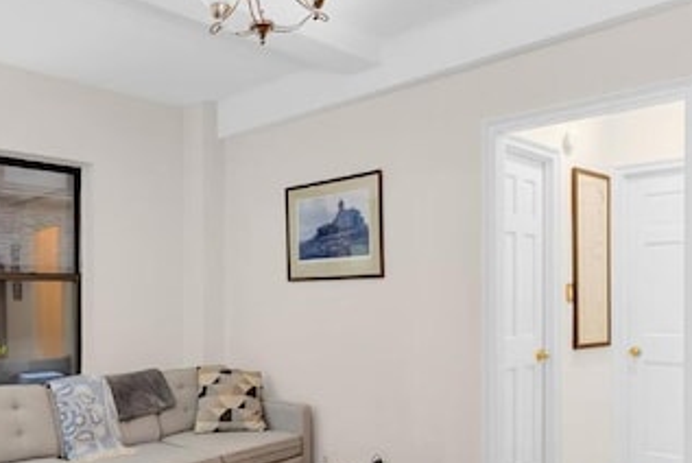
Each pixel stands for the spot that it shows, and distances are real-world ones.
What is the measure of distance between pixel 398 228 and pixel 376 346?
0.69 m

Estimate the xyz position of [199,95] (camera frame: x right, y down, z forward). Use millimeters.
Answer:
(-1029, -934, 4593)

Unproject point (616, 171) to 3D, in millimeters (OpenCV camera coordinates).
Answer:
(1713, -363, 4640)

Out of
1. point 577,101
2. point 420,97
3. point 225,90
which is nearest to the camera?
point 577,101

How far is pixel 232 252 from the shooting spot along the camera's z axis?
470cm

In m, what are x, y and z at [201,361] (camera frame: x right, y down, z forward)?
(-1.04, 0.93, 4.56)

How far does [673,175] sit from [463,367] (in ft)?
6.72

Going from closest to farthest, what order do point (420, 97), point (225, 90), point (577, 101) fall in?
point (577, 101)
point (420, 97)
point (225, 90)

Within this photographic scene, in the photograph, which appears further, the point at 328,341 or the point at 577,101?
the point at 328,341

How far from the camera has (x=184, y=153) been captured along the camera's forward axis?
15.8ft

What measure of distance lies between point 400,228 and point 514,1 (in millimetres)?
1231

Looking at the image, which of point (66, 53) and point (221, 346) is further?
point (221, 346)

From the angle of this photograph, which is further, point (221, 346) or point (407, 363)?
point (221, 346)

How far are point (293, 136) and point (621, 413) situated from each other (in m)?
2.80

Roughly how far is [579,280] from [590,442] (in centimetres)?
103

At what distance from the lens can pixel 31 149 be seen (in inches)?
153

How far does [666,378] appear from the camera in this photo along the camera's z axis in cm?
445

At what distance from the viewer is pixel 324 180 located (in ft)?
13.6

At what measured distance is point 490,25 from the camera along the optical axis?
341 cm

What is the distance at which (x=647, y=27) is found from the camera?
3015 millimetres

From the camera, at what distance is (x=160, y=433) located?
3.83 meters

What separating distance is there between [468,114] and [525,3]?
21.8 inches

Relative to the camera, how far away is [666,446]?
14.4 feet
